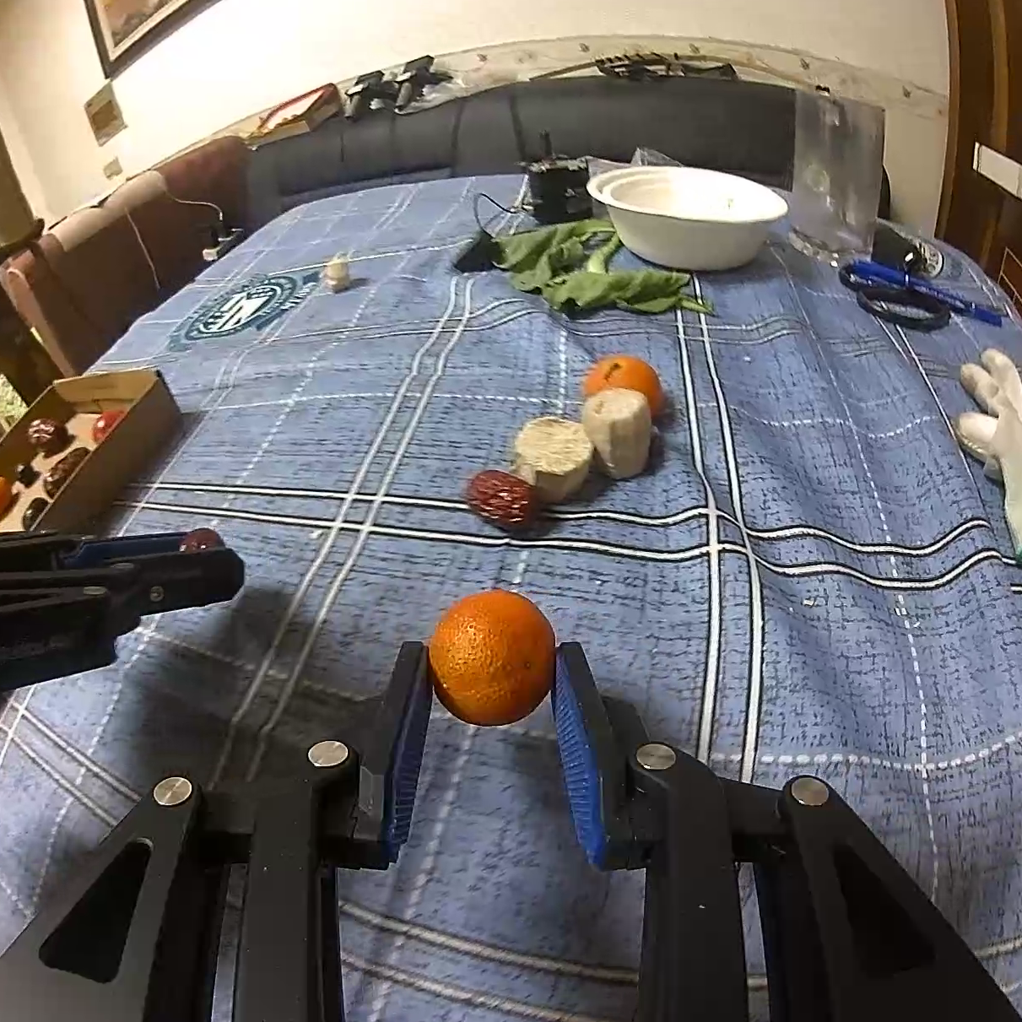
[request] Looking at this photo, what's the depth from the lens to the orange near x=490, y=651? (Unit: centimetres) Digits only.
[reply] 10.9
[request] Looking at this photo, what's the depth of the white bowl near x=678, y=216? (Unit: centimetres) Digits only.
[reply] 25.9
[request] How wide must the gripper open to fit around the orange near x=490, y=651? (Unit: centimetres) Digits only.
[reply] 2.8
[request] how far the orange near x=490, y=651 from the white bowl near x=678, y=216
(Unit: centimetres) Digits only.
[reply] 28.5
